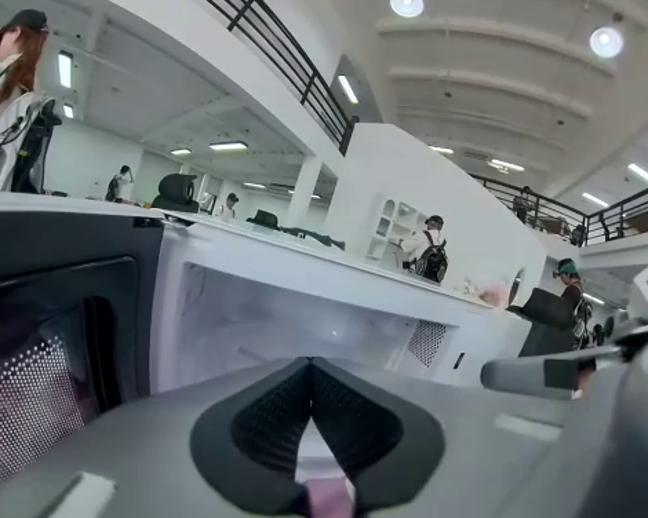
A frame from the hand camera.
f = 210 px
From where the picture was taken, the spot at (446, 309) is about 20.1 cm away.
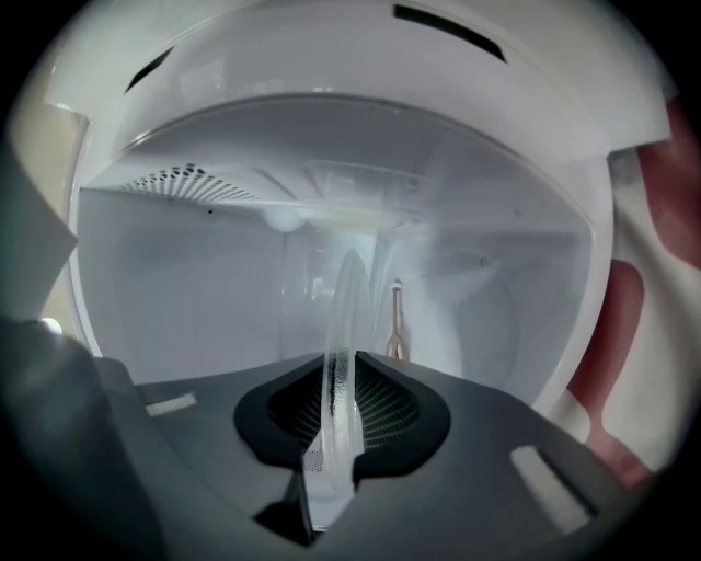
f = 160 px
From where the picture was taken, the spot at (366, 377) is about 8.9 cm away.
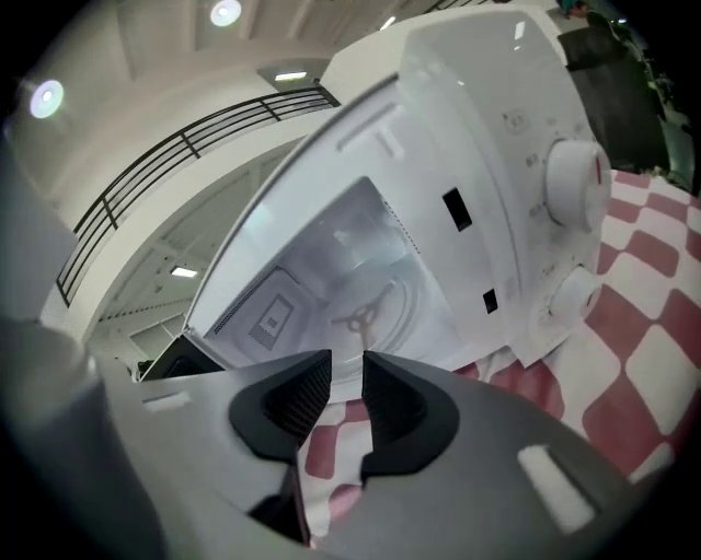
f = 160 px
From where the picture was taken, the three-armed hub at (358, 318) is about 32.3 cm away.
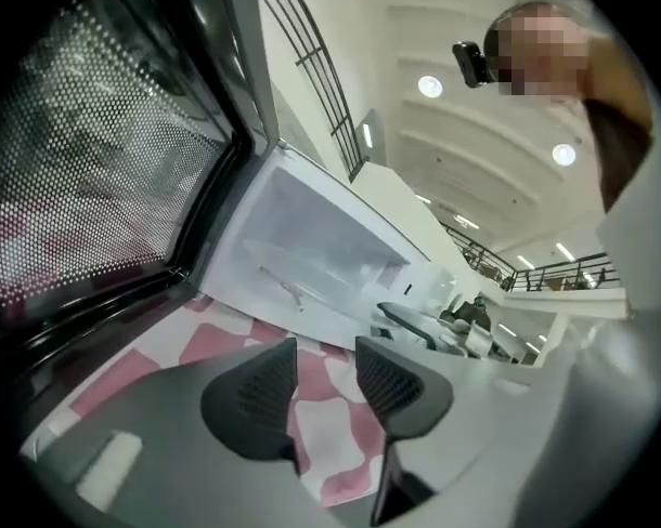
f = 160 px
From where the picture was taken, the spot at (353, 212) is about 23.3 cm away.
